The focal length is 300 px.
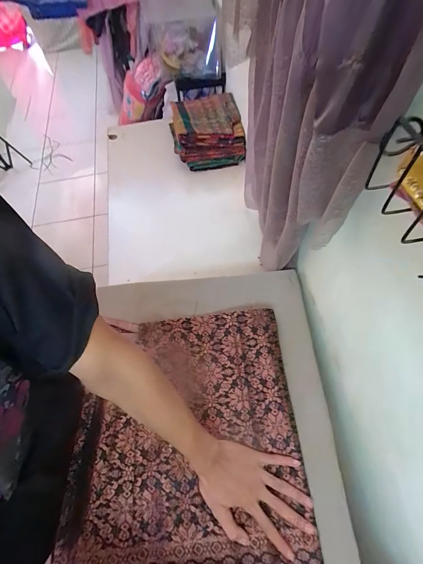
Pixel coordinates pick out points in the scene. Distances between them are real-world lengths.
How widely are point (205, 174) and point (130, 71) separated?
1628 mm

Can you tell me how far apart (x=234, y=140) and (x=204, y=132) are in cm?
11.1

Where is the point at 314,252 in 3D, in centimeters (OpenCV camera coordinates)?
(19.6, -5.6, 56.6)

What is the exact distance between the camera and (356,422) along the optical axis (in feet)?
1.629

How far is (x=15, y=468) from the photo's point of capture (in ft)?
1.124

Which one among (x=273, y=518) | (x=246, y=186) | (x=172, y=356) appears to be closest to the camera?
(x=273, y=518)

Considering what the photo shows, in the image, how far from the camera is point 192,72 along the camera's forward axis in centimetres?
131.9

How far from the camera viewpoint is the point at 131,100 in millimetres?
2267

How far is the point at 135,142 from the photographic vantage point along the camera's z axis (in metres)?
1.257

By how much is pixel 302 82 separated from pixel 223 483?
61.2 cm

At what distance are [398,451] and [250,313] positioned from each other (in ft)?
1.062

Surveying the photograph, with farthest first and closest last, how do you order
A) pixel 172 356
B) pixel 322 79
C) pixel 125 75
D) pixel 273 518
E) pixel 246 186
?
pixel 125 75 > pixel 246 186 > pixel 172 356 > pixel 273 518 > pixel 322 79

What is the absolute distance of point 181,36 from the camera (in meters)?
1.286

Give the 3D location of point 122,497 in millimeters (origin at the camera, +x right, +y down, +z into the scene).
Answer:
(-151, 362, 499)

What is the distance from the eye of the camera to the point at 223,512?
1.575 feet

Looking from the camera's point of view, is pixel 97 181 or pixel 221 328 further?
pixel 97 181

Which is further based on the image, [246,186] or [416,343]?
[246,186]

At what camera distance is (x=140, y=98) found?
7.241 feet

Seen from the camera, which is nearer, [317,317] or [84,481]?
[84,481]

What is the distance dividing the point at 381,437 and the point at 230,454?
237 mm

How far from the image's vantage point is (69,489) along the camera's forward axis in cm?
50.8

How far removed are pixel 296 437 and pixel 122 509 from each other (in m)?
0.317

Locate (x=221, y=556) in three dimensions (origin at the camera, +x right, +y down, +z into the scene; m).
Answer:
(0.016, 0.423, 0.458)
